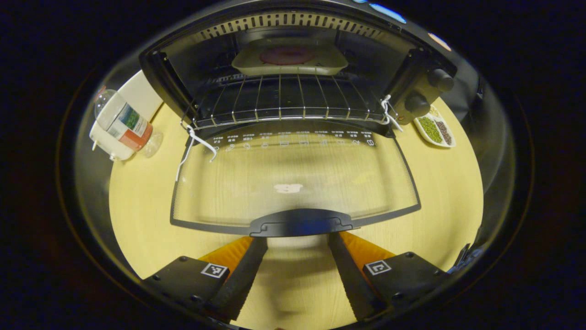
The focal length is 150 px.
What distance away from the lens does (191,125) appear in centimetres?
15.1

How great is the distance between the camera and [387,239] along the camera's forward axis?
148 millimetres

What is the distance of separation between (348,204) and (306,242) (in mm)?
73

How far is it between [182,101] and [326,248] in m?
0.273

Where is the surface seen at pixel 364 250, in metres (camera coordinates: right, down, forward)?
(0.054, 0.072, 0.086)

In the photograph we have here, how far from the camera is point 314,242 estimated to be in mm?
151

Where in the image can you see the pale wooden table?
(137, 211)

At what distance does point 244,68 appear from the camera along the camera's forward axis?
0.505 ft

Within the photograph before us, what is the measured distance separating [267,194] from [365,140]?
16.3 cm

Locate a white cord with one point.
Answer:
(208,145)

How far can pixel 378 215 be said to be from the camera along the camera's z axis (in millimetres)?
156

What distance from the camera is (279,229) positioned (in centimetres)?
11.0

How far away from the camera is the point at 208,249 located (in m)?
0.144

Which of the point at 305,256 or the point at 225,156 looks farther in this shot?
the point at 225,156

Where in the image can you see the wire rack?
[284,103]

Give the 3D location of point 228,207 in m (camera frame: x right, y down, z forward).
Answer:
(-0.081, 0.056, 0.163)

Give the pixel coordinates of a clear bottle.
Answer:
[124, 126]

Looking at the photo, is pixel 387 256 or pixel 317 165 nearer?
pixel 387 256

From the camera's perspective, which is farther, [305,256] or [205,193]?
[205,193]

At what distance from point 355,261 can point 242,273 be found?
0.243 ft

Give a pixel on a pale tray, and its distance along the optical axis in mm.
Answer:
(289, 59), 159 mm

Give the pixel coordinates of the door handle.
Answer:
(300, 222)

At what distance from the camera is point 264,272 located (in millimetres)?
135
